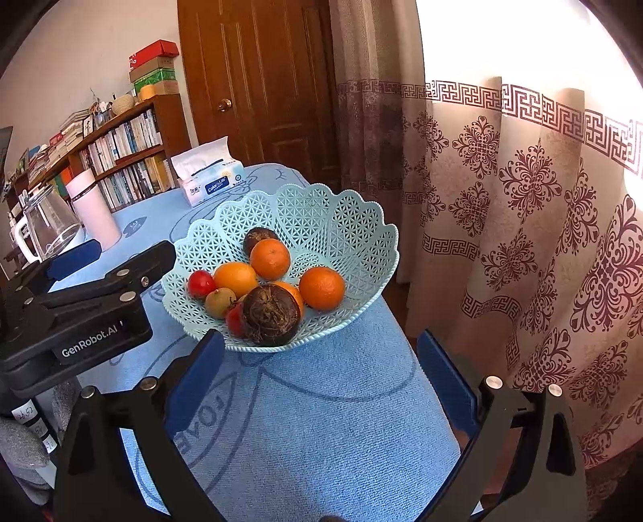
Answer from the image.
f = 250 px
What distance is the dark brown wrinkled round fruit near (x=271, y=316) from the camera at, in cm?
It's about 15.1 cm away.

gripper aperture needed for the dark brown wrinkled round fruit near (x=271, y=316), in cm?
I'd say 3.9 cm.

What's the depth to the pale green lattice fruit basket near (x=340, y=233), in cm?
Approximately 26.7 cm.

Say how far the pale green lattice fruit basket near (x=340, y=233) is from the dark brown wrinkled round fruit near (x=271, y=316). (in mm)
It's about 144 mm.

